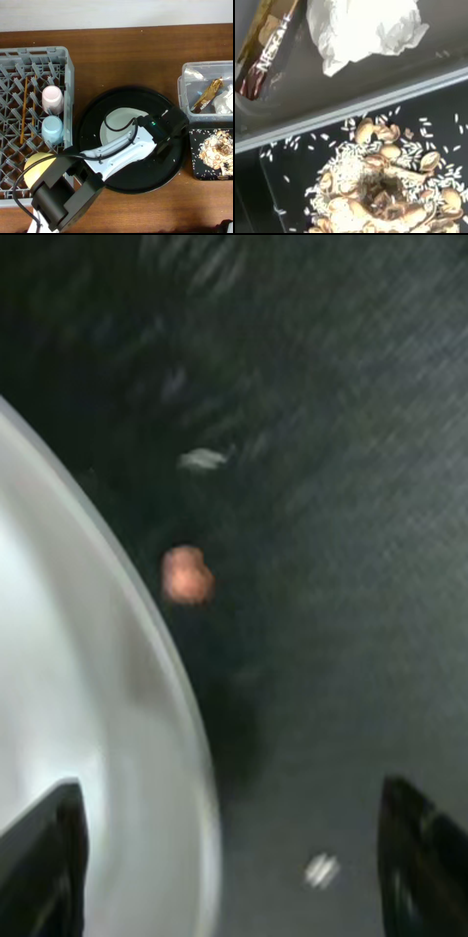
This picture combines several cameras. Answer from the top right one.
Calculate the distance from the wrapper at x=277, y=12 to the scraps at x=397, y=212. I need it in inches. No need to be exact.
My estimate is 7 inches.
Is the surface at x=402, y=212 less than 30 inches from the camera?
Yes.
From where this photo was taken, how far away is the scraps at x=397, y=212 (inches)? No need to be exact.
Maybe 13 inches.
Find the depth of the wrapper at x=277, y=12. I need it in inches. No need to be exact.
Roughly 12 inches.
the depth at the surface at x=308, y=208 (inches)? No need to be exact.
Estimated at 13 inches.
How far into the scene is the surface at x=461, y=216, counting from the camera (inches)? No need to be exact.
13 inches from the camera.
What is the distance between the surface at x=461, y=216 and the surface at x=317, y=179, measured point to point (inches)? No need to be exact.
Just about 5 inches.
